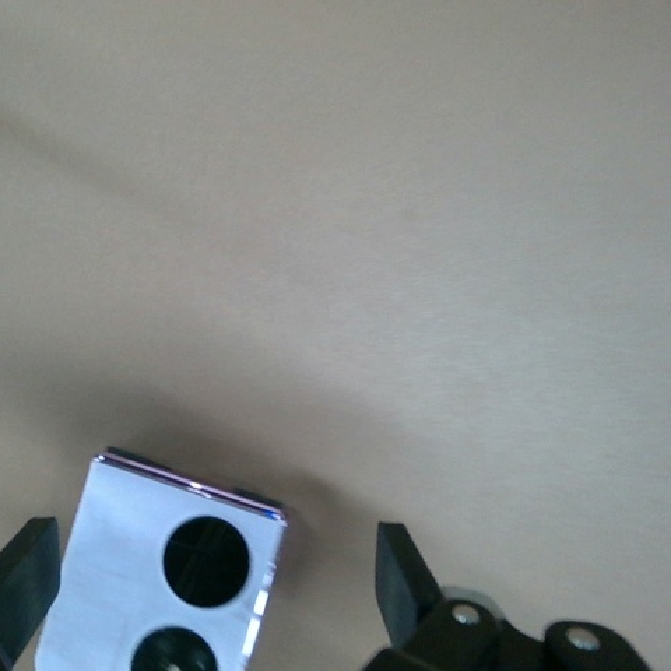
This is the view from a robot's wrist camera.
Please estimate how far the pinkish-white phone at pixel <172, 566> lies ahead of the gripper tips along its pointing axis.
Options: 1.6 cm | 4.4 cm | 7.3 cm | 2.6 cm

1.6 cm

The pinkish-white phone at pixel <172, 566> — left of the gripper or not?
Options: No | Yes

Yes

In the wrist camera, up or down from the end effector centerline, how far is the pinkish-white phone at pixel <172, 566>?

down: 1.9 cm

